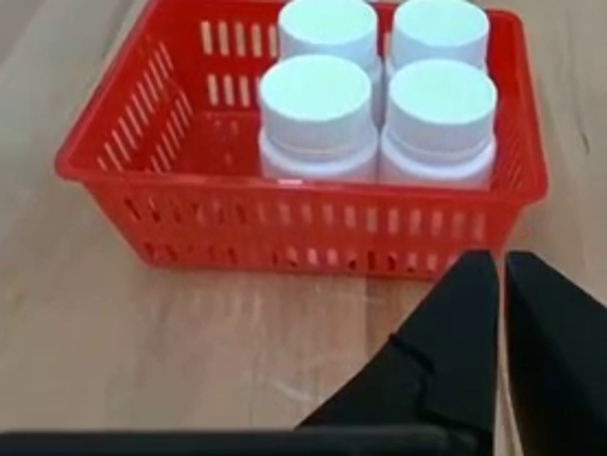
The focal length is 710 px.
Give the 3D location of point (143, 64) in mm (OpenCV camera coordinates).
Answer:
(-60, -64, 289)

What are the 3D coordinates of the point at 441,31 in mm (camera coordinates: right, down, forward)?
(49, -70, 249)

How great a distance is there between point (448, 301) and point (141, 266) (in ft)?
0.69

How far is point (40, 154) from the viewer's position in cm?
32.7

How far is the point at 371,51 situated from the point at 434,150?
53 millimetres

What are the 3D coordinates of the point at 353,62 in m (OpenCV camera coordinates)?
(0.018, -0.059, 0.251)

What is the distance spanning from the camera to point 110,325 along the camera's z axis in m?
0.26

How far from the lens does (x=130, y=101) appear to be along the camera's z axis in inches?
10.82

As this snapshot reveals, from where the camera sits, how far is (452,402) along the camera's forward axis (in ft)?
0.20

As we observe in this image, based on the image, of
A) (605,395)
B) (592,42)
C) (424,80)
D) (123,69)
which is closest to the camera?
(605,395)

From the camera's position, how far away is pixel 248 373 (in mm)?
247

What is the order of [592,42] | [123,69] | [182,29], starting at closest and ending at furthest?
1. [123,69]
2. [182,29]
3. [592,42]

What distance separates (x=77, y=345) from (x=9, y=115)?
0.445 ft

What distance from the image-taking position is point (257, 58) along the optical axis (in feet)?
1.02

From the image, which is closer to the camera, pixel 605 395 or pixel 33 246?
pixel 605 395

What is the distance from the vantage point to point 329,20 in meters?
0.26

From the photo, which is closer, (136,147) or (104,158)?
(104,158)

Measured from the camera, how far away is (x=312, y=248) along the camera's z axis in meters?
0.25

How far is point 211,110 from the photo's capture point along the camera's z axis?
0.33 metres

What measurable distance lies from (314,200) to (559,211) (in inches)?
4.65

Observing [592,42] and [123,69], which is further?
[592,42]

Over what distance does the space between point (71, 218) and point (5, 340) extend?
0.184 feet

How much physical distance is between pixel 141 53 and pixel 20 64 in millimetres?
113
